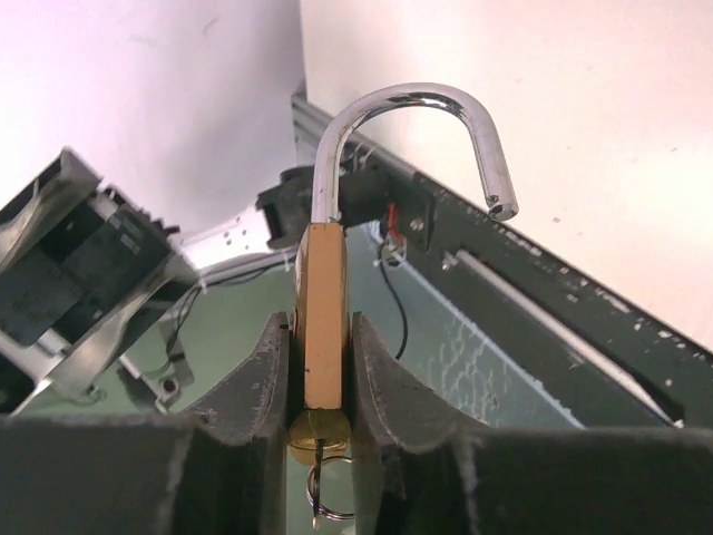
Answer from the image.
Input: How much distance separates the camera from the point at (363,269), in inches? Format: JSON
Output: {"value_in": 28.2}
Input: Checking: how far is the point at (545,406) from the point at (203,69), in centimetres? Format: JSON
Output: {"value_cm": 64.5}
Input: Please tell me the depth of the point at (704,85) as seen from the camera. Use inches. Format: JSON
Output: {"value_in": 10.0}
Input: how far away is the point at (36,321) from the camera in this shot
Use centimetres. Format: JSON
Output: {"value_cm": 25.5}
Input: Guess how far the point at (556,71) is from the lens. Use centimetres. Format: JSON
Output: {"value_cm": 32.9}
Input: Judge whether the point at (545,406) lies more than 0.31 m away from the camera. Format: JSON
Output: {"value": true}
